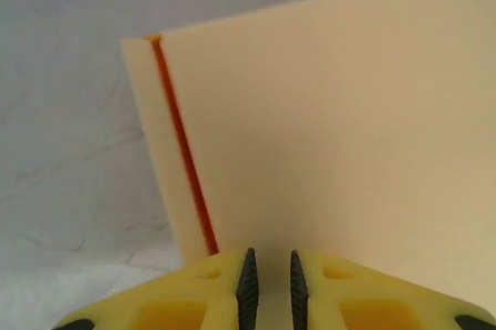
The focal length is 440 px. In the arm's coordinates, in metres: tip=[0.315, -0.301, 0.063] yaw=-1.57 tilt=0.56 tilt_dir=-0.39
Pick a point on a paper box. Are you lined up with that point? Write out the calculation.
Paper box: pixel (397, 129)
Where the gripper would land: (263, 262)
Offset right in the picture ≈ 0.032 m
Offset up in the picture ≈ 0.031 m
Picture right, in the arm's axes = (cos(yaw), sin(yaw)) = (cos(-1.57), sin(-1.57)) = (0.001, -1.000)
Picture up, in the arm's axes = (-sin(yaw), cos(yaw)) = (1.000, 0.001)
Move = offset right · picture right + offset up · picture up = 0.032 · (0.001, -1.000) + 0.031 · (1.000, 0.001) = (0.031, -0.032) m
New position = tip + move = (0.315, -0.301) + (0.031, -0.032) = (0.346, -0.333) m
Distance to move = √(0.031² + (-0.032)²) = 0.045 m
Lined up (within 0.02 m)? 0.045 ≥ 0.02, so no
